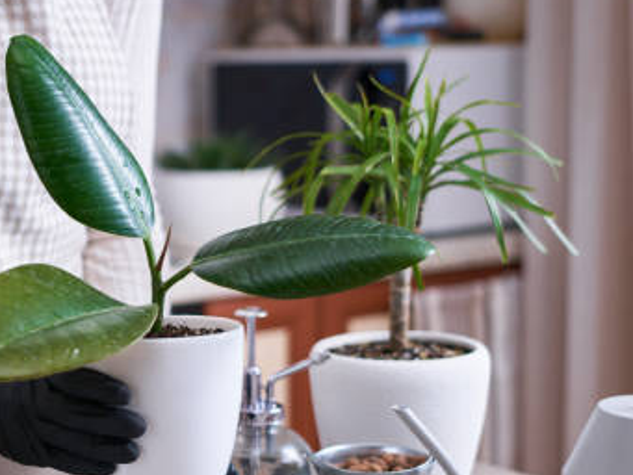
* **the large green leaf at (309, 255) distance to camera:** 129cm
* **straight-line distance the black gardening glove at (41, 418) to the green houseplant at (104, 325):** 19cm
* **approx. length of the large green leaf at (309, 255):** 17cm
